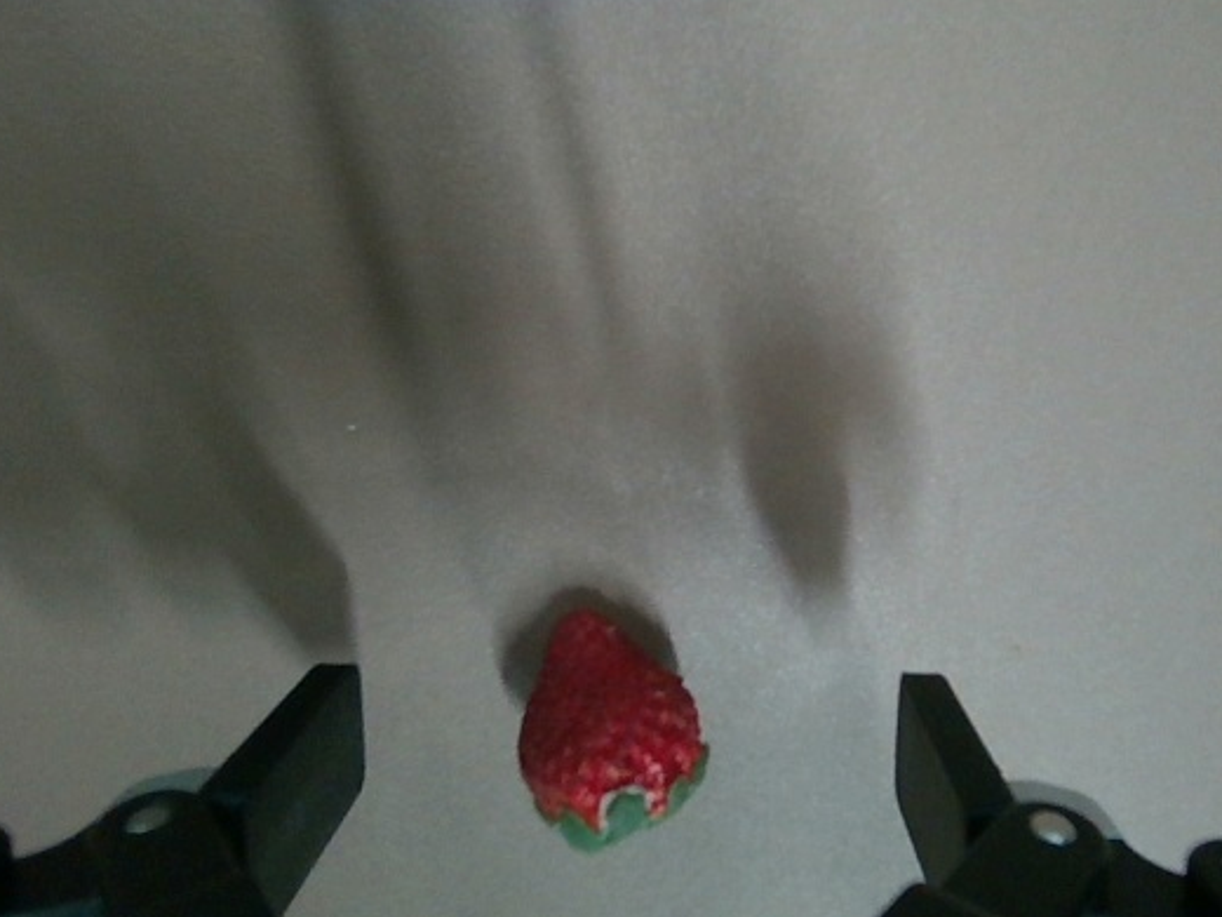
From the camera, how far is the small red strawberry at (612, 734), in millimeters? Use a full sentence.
Looking through the camera, the small red strawberry at (612, 734) is about 141mm away.
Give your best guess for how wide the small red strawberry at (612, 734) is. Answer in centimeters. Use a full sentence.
A grasp on the small red strawberry at (612, 734) requires a jaw opening of about 2.9cm.
